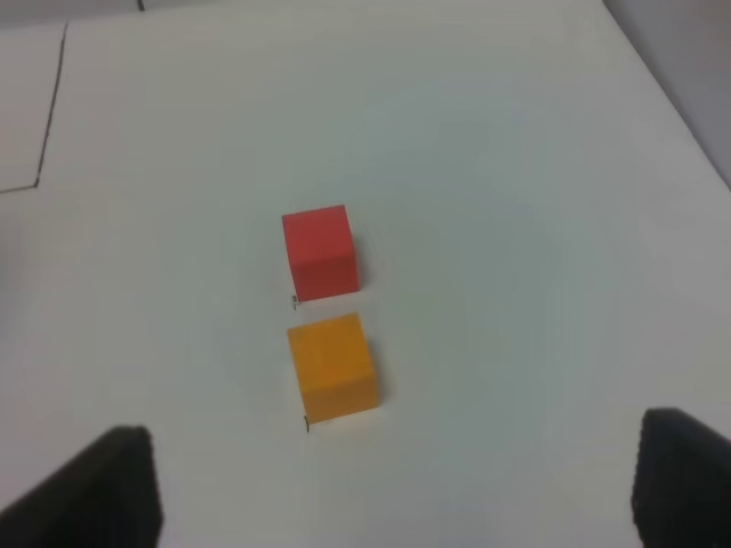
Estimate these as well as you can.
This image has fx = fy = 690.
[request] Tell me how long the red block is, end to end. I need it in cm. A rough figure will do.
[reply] 6cm
